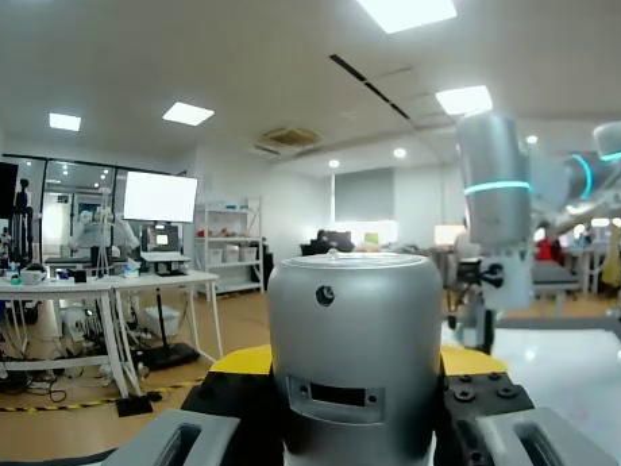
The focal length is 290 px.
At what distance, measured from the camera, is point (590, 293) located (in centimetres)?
269.3

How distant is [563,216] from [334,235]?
4834 mm

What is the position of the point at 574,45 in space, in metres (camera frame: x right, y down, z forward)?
(2.159, -1.651, 1.228)

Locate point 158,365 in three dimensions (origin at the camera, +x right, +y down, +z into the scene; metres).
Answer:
(-1.243, 1.023, 1.859)

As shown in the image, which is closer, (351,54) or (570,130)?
(351,54)

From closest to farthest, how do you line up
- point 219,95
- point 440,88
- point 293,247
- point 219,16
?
1. point 219,16
2. point 440,88
3. point 219,95
4. point 293,247

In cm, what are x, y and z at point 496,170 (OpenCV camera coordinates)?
(23.9, -8.2, 31.0)

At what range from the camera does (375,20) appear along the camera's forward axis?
64.64 inches

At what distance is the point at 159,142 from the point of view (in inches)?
171.59

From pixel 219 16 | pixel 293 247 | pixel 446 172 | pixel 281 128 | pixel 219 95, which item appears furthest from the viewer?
pixel 293 247

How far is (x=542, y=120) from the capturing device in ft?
8.738

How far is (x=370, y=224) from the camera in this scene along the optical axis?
5602 mm

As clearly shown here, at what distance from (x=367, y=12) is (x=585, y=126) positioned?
3466mm

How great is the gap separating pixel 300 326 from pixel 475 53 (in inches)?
111.67

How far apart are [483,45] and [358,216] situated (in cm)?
424.6

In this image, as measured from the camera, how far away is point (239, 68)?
246.8 centimetres

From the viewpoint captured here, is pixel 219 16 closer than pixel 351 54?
Yes

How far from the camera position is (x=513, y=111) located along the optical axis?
2.774 m

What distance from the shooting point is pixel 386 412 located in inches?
2.54

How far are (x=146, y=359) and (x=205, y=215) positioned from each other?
2.806 metres

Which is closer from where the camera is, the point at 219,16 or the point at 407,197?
the point at 219,16

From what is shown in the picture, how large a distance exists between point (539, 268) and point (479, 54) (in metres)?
1.952

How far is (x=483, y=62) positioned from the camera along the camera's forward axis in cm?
198.9
